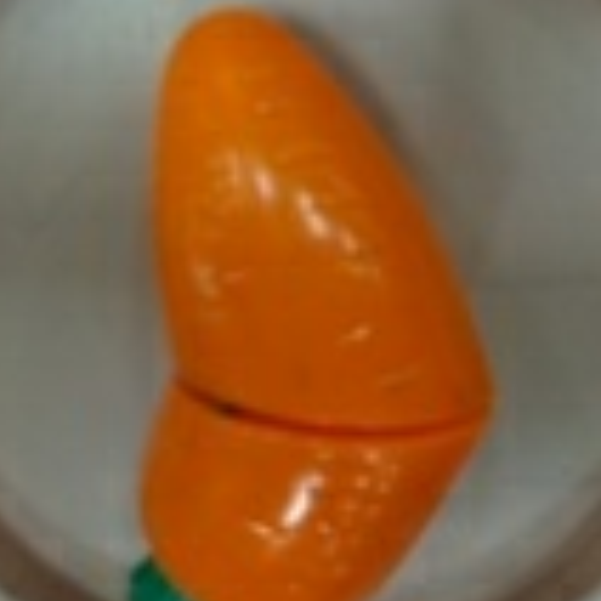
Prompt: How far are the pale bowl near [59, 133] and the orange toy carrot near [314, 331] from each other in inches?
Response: Approximately 1.9 inches.

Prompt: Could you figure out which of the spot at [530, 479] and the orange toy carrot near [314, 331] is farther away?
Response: The spot at [530, 479].

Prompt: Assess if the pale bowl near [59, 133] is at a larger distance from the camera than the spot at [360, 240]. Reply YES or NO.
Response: YES.

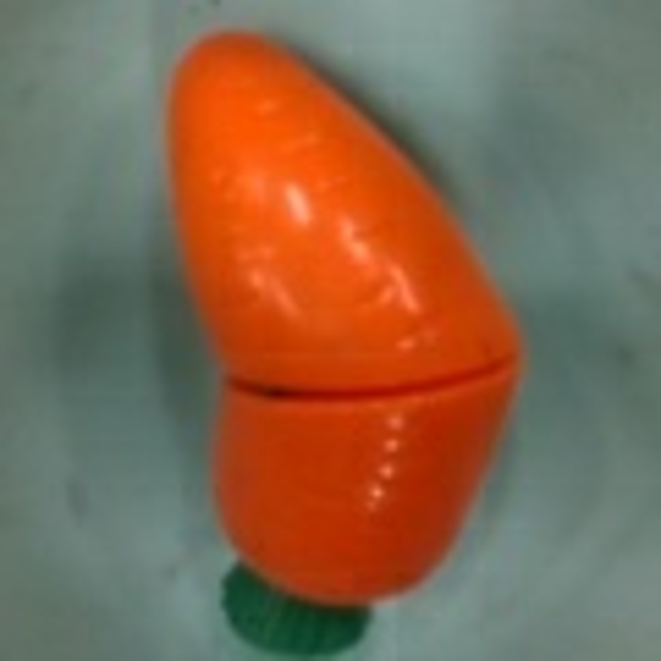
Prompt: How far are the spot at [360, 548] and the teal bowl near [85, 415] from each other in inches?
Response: Approximately 1.8 inches.

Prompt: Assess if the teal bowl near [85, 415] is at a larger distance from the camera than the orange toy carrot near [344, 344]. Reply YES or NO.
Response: YES.

